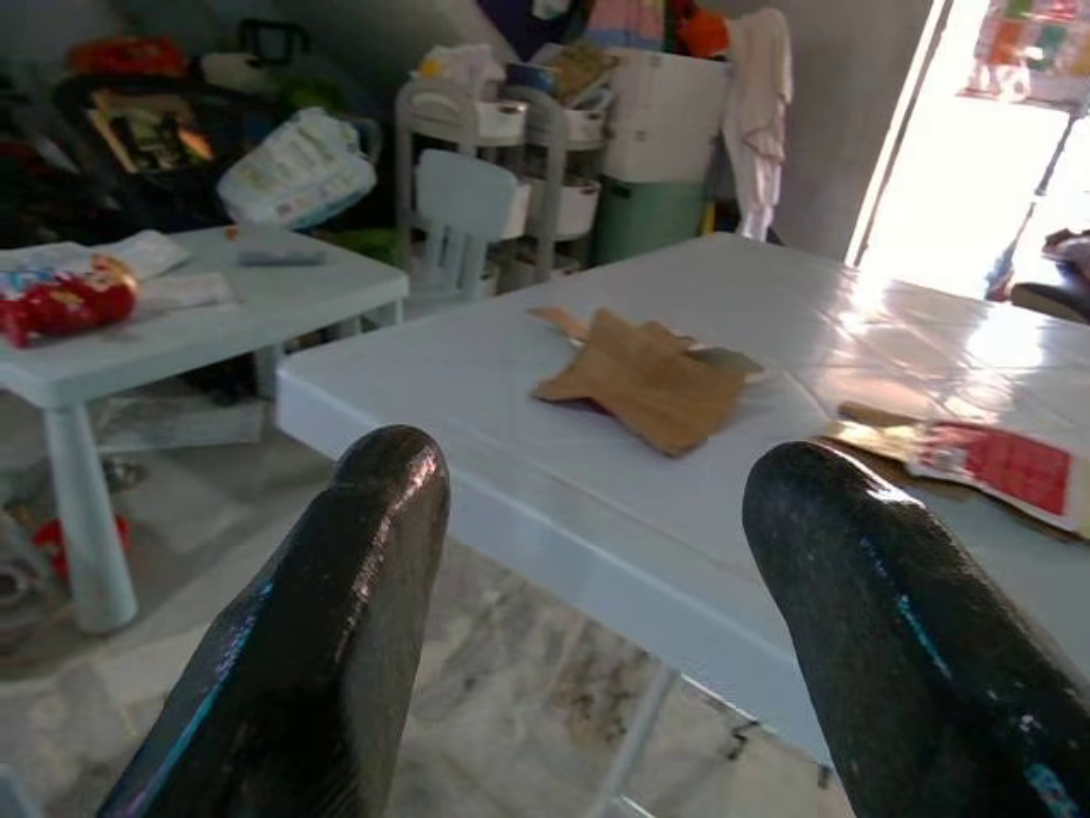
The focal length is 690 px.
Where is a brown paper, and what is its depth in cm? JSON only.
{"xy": [675, 399], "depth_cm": 43.4}
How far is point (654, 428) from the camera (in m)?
0.408
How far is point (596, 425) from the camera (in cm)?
42.1
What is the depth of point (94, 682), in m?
1.046
